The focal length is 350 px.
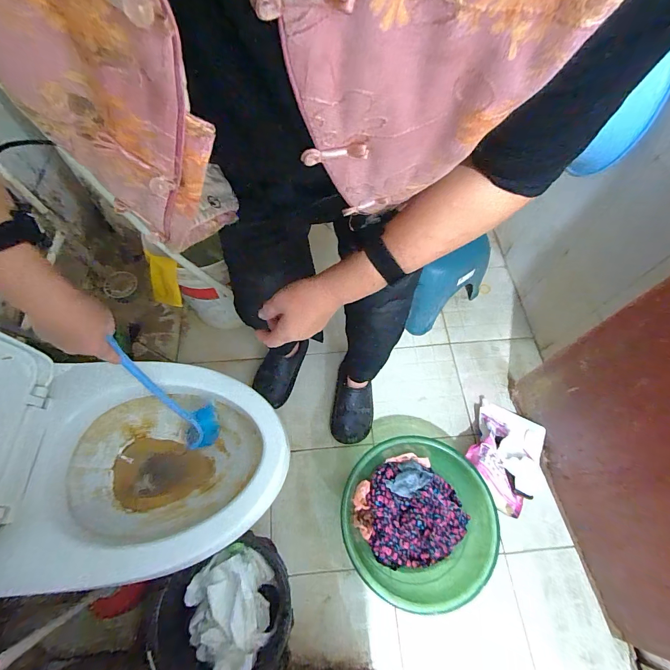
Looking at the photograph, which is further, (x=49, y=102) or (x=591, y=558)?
(x=591, y=558)

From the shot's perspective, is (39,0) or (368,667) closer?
(39,0)

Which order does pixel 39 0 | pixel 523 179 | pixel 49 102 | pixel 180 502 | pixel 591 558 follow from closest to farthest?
pixel 39 0 → pixel 49 102 → pixel 523 179 → pixel 180 502 → pixel 591 558

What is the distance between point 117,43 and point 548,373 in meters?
1.049

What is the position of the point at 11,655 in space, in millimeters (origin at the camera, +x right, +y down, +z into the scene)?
(-448, 444, 480)

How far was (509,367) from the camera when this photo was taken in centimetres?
111.7

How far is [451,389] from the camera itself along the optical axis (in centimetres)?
109.2

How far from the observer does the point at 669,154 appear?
2.418ft

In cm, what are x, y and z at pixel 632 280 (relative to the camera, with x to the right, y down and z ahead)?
(69.5, -12.7, 81.1)

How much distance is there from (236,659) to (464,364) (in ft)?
3.016

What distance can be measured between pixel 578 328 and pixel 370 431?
0.649m

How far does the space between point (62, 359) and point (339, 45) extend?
742mm

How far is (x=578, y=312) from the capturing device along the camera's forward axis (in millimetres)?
955

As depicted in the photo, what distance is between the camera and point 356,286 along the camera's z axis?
38.0cm

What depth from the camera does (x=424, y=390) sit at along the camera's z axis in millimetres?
1092

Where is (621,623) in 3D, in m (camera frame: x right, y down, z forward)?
(0.632, 0.635, 0.765)

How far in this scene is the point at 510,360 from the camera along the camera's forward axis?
113.2cm

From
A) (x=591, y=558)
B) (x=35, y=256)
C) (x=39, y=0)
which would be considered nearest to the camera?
(x=39, y=0)

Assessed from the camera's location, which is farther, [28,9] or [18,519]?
[18,519]

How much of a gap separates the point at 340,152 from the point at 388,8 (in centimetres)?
8.6

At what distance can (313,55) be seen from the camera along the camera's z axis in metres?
0.168

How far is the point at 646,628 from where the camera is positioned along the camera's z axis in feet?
2.357

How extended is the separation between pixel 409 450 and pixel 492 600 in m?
0.394
